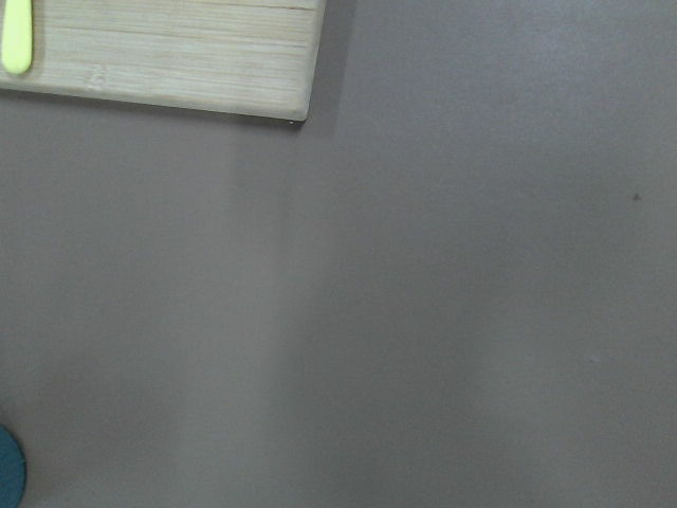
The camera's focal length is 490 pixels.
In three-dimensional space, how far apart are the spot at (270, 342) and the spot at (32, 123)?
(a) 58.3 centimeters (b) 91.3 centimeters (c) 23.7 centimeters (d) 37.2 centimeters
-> c
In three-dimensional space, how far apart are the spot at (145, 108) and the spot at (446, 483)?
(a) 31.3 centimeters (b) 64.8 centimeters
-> a
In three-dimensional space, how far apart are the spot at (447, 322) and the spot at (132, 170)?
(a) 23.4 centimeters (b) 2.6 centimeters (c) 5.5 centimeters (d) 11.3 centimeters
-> a
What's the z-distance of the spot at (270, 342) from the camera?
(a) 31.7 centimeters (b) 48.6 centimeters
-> a
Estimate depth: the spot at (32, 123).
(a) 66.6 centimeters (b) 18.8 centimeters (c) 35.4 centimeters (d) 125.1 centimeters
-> c
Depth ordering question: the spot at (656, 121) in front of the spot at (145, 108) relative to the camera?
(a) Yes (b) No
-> a
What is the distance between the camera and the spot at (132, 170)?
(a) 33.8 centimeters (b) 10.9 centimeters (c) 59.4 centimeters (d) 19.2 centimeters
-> a
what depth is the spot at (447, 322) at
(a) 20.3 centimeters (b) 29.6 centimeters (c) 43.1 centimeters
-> b
